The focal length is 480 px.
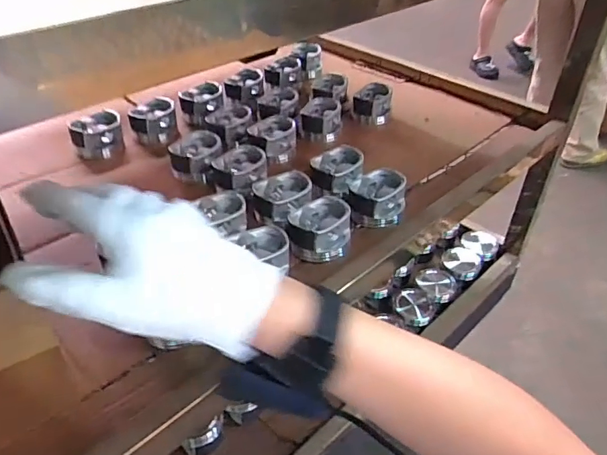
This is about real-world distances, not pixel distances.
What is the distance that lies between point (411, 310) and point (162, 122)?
0.533m

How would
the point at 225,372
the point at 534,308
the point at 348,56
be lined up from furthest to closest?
the point at 534,308, the point at 348,56, the point at 225,372

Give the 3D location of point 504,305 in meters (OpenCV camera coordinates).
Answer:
(0.760, 0.293, 1.802)

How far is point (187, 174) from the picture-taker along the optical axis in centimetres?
72.5

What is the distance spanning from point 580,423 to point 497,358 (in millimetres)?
297

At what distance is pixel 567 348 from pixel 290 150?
3.718 ft

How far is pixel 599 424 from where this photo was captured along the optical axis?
138.8 cm

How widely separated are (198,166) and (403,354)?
0.485 meters

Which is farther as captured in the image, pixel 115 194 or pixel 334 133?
pixel 334 133

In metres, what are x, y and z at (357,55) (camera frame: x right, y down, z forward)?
(0.120, -0.382, 1.069)

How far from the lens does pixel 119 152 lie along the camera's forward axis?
0.782 m

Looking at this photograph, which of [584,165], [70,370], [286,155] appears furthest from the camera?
[584,165]

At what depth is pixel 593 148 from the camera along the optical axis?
2.001 m

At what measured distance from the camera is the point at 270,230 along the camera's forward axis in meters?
0.555

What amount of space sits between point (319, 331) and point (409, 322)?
0.632m

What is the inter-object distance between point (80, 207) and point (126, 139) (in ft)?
1.820

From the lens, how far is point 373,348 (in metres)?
0.288

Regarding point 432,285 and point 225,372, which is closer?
point 225,372

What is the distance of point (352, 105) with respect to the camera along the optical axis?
877 millimetres

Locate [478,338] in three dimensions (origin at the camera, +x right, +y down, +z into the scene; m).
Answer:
(0.610, 0.387, 1.666)

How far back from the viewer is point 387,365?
0.288 m

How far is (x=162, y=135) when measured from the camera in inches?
32.18

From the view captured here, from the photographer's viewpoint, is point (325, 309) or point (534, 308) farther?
point (534, 308)
